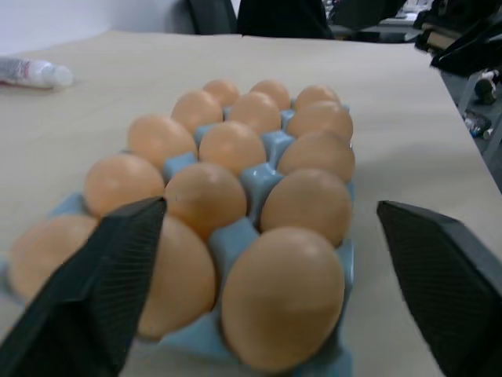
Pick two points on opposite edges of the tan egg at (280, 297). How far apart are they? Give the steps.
True size ~ 4.0 cm
Opposite edges: (230, 272), (335, 325)
Size in pixels = sqrt((335 - 230)**2 + (325 - 272)**2) = 118 px
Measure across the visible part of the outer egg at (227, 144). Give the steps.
True size ~ 4.2 cm
Opposite edges: (204, 135), (265, 160)
Size in pixels = sqrt((265 - 204)**2 + (160 - 135)**2) = 66 px
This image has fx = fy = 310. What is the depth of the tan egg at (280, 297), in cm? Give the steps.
Distance from the camera = focal length * true size / size in pixels = 310 * 4.0 / 118 = 10.5 cm
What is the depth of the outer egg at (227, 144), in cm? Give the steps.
Distance from the camera = focal length * true size / size in pixels = 310 * 4.2 / 66 = 19.7 cm
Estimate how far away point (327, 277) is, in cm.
10.1
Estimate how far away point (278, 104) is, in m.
0.27
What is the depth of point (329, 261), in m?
0.10
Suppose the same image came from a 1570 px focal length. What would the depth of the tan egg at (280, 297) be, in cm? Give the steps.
Distance from the camera = focal length * true size / size in pixels = 1570 * 4.0 / 118 = 53.2 cm
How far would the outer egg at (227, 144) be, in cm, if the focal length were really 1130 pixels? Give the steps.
Distance from the camera = focal length * true size / size in pixels = 1130 * 4.2 / 66 = 71.9 cm
